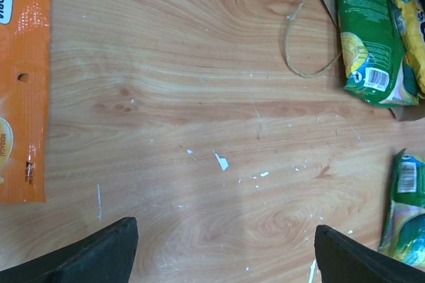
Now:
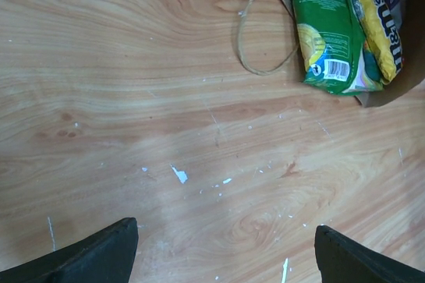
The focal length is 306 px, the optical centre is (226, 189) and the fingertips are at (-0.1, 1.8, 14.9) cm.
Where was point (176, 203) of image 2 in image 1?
[216, 188]
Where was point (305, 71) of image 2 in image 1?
[345, 78]
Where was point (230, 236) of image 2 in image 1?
[263, 229]
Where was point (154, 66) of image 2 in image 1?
[206, 56]
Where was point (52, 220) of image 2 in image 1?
[101, 188]
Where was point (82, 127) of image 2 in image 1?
[137, 103]
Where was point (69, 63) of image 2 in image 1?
[132, 43]
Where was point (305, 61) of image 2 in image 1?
[346, 67]
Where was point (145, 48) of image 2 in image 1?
[200, 38]
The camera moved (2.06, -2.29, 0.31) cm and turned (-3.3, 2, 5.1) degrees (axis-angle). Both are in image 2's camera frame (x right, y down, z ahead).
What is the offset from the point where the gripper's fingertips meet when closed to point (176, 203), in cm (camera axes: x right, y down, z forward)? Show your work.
In image 1: (216, 188)
Lens distortion: small
With the camera's turn undone = (216, 188) rotated by (3.3, -2, -5.1) degrees = (204, 172)
Disparity in y = 172 − 203 = -31 px
Pixels from centre = 172 − 189 = -17 px
Depth = (focal length × move down − pixels from centre × move ahead) / disparity = (306 × (-2.29) − (-17) × 0.31) / (-31) = (-700.74 − (-5.27)) / (-31) = -695.47 / (-31) = 22.4 cm
Right of the camera = (x − centre x) × depth / focal length = (176 − 226) × 22.4 / 306 = -3.7 cm
Down from the camera = (y − centre y) × depth / focal length = (203 − 189) × 22.4 / 306 = 1.0 cm
From the fingertips = (right, down, depth) − fingertips = (-3.7, 1.0, 22.4) − (-0.1, 1.8, 14.9) = (-3.6, -0.8, 7.5) cm
Between the fingers? no
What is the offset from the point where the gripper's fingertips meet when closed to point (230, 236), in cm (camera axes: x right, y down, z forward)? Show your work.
In image 1: (263, 229)
Lens distortion: small
With the camera's turn undone = (263, 229) rotated by (3.3, -2, -5.1) degrees = (255, 208)
Disparity in y = 208 − 236 = -28 px
Pixels from centre = 208 − 189 = 19 px
Depth = (focal length × move down − pixels from centre × move ahead) / disparity = (306 × (-2.29) − 19 × 0.31) / (-28) = (-700.74 − 5.89) / (-28) = -706.63 / (-28) = 25.2 cm
Right of the camera = (x − centre x) × depth / focal length = (230 − 226) × 25.2 / 306 = 0.3 cm
Down from the camera = (y − centre y) × depth / focal length = (236 − 189) × 25.2 / 306 = 3.9 cm
From the fingertips = (right, down, depth) − fingertips = (0.3, 3.9, 25.2) − (-0.1, 1.8, 14.9) = (0.4, 2.1, 10.3) cm
Between the fingers? no
